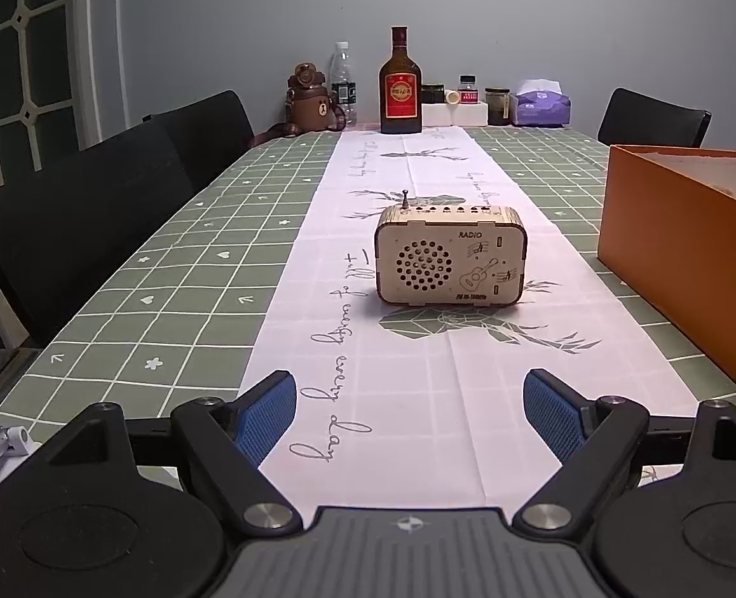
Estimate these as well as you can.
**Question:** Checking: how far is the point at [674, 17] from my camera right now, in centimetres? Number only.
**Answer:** 99.5

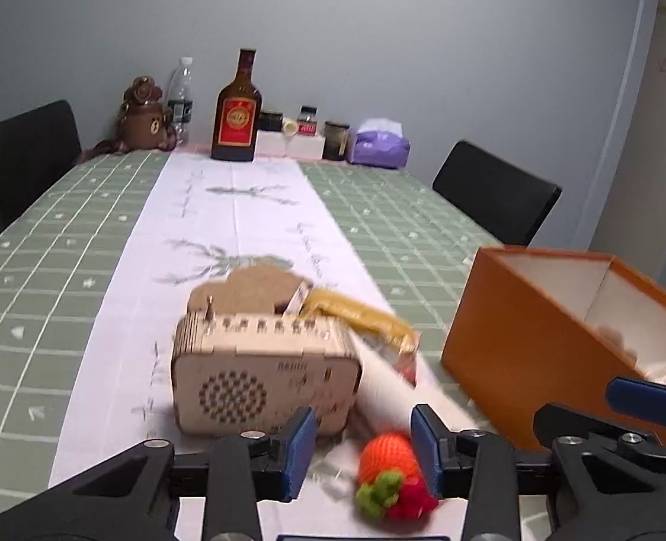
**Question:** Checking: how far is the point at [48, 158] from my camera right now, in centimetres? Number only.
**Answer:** 68.9

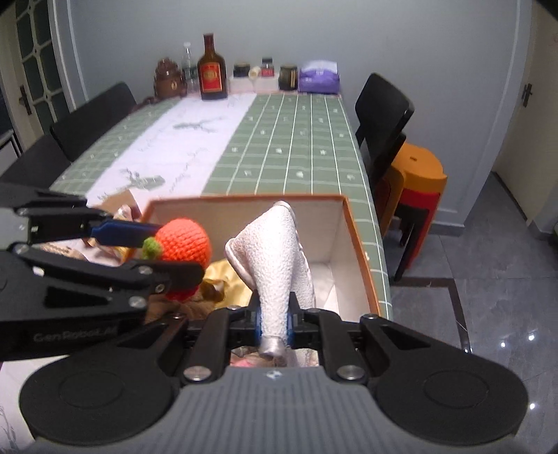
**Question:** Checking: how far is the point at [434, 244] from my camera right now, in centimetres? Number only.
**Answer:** 132.3

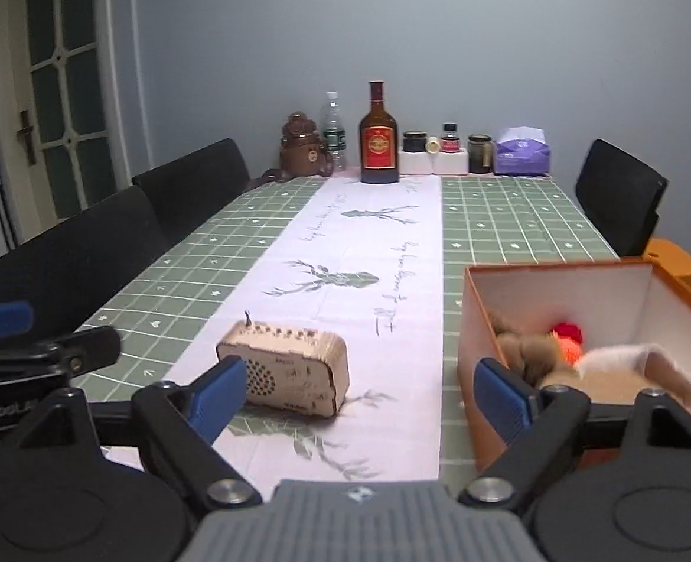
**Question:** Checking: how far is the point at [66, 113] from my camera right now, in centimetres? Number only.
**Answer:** 147.4

